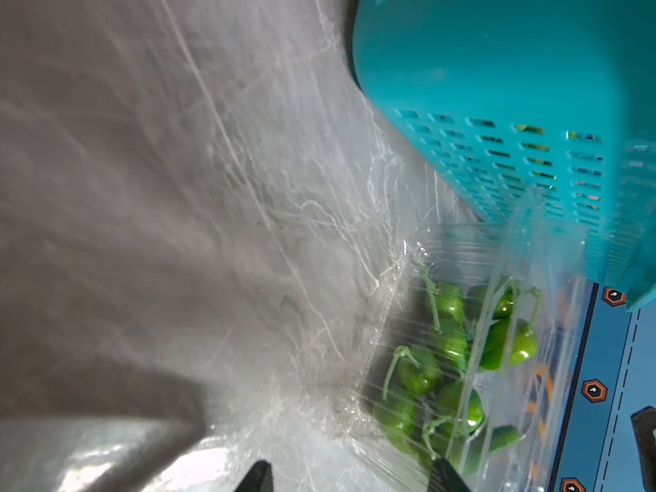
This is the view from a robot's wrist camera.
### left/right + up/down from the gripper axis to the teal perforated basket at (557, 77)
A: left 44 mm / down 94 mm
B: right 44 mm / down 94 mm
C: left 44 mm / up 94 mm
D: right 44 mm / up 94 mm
D: right 44 mm / up 94 mm

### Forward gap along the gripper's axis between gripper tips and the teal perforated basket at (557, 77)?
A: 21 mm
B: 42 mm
A: 21 mm

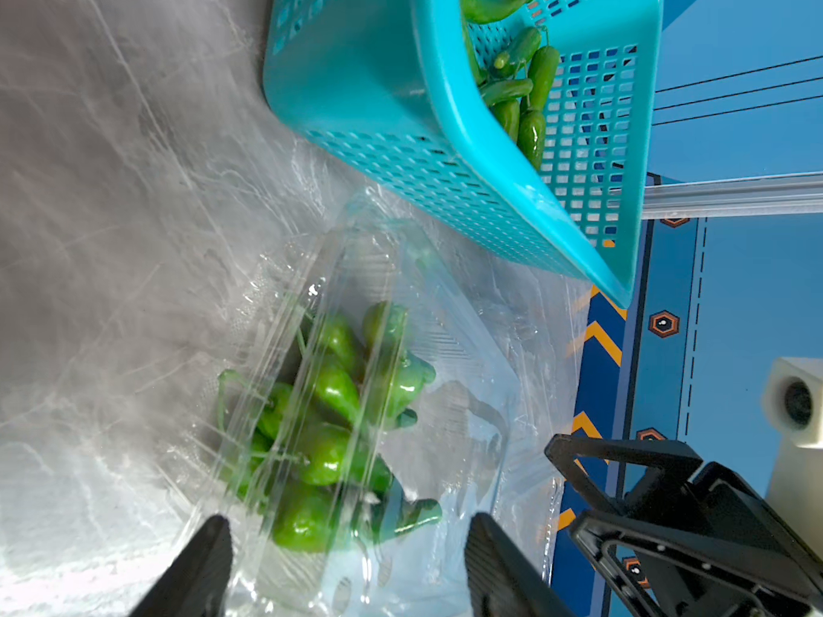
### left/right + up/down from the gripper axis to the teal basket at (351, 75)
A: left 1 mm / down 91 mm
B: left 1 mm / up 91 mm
B: left 1 mm / up 91 mm

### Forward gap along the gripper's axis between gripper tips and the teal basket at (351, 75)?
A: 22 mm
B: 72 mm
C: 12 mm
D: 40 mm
B: 72 mm

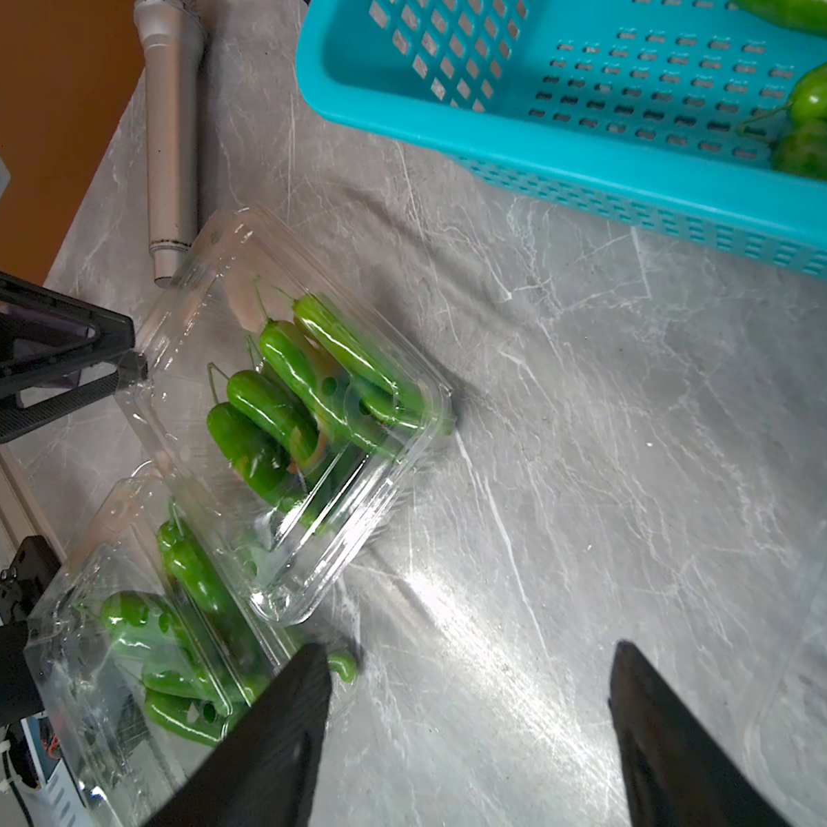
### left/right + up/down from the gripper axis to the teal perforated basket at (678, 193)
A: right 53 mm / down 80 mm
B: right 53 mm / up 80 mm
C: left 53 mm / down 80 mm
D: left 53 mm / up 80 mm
B: right 53 mm / up 80 mm

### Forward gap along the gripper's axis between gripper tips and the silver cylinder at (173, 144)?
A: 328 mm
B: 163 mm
A: 328 mm

